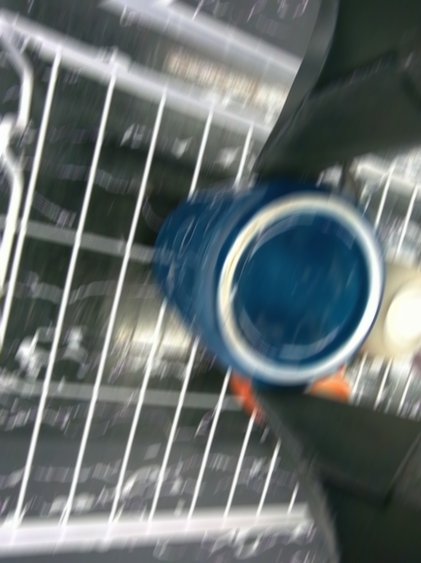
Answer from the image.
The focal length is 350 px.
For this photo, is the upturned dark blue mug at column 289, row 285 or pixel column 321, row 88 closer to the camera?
pixel column 321, row 88
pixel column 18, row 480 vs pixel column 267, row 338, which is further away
pixel column 18, row 480
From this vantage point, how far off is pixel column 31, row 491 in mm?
238
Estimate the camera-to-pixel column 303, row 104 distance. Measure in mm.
86
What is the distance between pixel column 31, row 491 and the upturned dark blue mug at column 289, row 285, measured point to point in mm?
241
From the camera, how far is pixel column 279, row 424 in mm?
107
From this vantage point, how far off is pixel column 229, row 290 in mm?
117
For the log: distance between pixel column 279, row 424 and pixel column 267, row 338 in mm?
29
